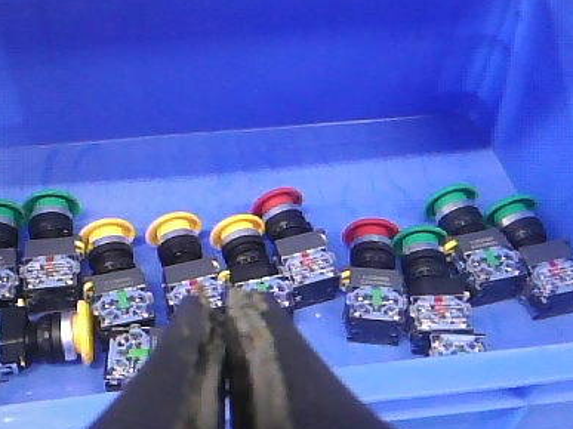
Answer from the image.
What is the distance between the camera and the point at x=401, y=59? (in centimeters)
About 55.9 cm
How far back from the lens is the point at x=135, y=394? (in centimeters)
About 8.4 cm
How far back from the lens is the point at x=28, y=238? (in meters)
About 0.473 m
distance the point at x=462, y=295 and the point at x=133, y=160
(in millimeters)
About 255 mm
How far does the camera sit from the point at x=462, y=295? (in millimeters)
About 463 mm
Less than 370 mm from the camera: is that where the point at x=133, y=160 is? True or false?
False
